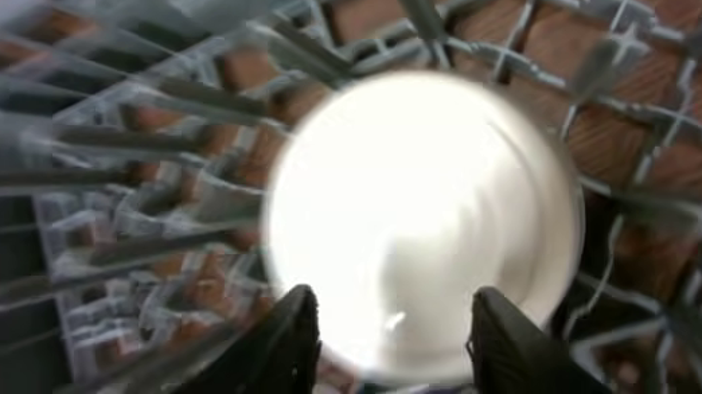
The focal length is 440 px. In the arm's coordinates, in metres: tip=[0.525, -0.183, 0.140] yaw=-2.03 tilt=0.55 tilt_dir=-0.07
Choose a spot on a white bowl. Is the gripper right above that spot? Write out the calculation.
White bowl: at (425, 205)
Spot straight below the gripper: (420, 277)
Offset right in the picture: about 0.002 m
Offset up in the picture: about 0.021 m
Picture right, in the arm's axes = (cos(yaw), sin(yaw)) = (cos(-2.03), sin(-2.03)) = (-0.443, -0.896)
Picture up, in the arm's axes = (-sin(yaw), cos(yaw)) = (0.896, -0.443)
Move = offset right * picture right + offset up * picture up = 0.002 * (-0.443, -0.896) + 0.021 * (0.896, -0.443) = (0.018, -0.011) m
Goal = tip + move = (0.525, -0.183) + (0.018, -0.011) = (0.543, -0.194) m
Distance to move = sqrt(0.018^2 + (-0.011)^2) = 0.021 m
Lined up (within 0.02 m)? 0.021 >= 0.02, so no
